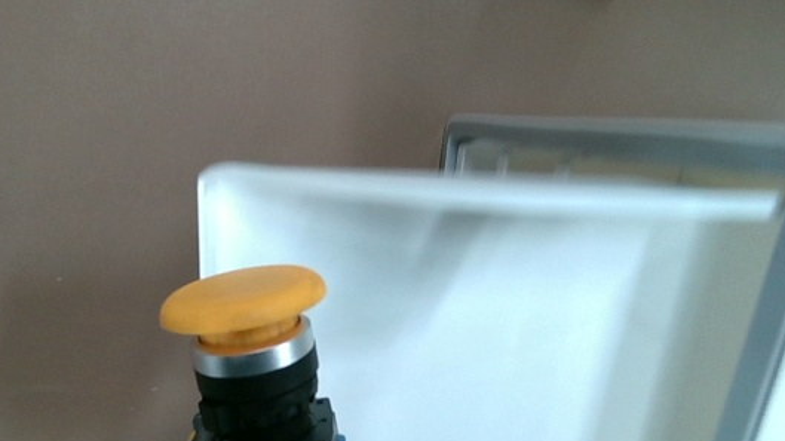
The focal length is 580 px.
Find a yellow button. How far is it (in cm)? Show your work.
Pixel: (250, 308)
Edges: (165, 329), (325, 289)
Apparent size = √((325 − 165)² + (329 − 289)²) = 165 px
Actual size ≈ 3.8 cm
Depth = focal length × actual size / apparent size = 580 × 3.8 / 165 = 13.4 cm
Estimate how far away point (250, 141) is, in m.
0.40
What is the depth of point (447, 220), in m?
0.20
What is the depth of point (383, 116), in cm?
40.2
